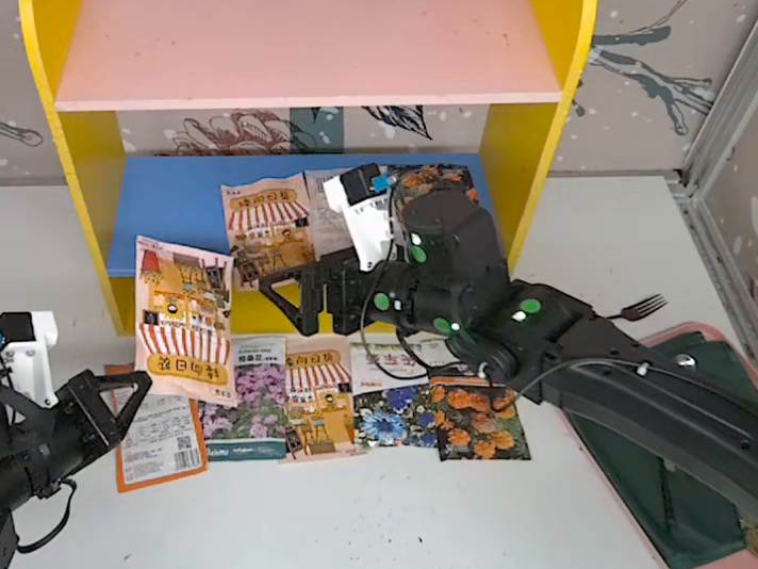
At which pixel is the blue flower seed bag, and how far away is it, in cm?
(375, 426), 95.5 cm
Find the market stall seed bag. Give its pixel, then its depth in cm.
(319, 396), 98.6 cm
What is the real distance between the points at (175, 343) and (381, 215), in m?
0.24
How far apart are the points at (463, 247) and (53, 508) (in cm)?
38.7
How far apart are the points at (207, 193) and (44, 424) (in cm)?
45.7
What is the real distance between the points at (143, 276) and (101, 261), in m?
0.16
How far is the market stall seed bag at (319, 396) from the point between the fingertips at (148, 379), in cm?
31.4
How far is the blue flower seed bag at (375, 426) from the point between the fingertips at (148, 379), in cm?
34.2
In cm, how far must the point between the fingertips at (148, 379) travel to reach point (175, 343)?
4.9
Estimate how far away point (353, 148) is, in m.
1.25
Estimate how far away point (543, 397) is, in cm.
57.5
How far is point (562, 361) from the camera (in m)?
0.55
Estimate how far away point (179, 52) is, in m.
0.80
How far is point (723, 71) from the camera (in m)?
1.15
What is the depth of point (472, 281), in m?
0.60
